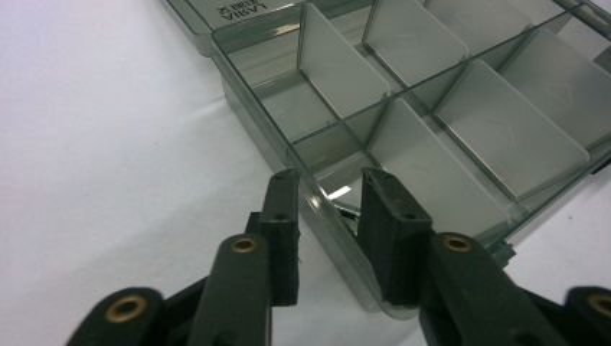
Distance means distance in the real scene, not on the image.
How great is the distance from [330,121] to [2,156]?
0.518ft

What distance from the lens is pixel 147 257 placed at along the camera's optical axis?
0.13 metres

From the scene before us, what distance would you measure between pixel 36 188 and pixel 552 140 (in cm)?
22.6

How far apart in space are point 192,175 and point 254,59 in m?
0.07

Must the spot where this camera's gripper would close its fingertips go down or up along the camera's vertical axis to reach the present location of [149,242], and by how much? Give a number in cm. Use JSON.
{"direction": "down", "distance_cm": 2.2}

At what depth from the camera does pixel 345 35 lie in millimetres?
189

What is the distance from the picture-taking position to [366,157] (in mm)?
157

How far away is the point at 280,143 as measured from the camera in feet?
0.34

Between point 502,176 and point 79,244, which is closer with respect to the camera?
point 79,244

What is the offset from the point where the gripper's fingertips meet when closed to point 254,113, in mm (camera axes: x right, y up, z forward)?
(-30, 31, 11)

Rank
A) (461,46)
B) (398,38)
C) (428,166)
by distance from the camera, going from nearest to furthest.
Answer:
(428,166), (461,46), (398,38)

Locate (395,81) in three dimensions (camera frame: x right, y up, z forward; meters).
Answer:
(0.053, 0.055, 0.186)

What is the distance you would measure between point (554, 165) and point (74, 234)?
0.683 ft

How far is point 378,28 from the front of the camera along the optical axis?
0.18 m

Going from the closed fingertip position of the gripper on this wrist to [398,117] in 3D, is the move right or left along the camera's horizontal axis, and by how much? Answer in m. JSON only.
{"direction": "right", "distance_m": 0.029}

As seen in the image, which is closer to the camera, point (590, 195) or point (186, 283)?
point (186, 283)

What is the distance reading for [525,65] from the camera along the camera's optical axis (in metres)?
0.17

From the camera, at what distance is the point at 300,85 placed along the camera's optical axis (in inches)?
6.89

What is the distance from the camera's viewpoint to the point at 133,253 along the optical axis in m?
0.13

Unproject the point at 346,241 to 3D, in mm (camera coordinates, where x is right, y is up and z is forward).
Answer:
(12, -21, 94)

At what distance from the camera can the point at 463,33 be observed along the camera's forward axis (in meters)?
0.19

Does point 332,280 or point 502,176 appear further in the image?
point 502,176

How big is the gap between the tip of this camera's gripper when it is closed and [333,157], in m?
0.04

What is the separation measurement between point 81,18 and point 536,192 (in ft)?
0.88

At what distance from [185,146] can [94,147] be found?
4.3 cm

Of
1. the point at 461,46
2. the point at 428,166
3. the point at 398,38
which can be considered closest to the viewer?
the point at 428,166

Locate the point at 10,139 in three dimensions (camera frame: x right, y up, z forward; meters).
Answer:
(-0.142, 0.016, 0.150)
